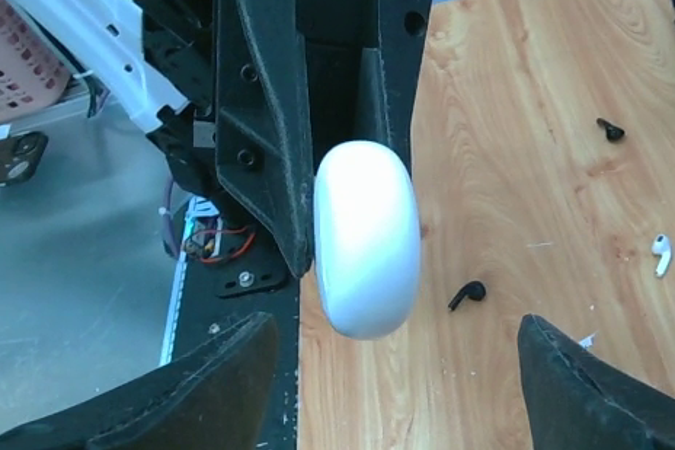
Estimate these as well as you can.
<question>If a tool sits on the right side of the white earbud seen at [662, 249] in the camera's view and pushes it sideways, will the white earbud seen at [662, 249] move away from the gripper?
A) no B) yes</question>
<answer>A</answer>
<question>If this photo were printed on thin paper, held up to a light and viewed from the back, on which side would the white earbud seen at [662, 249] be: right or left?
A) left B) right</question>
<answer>A</answer>
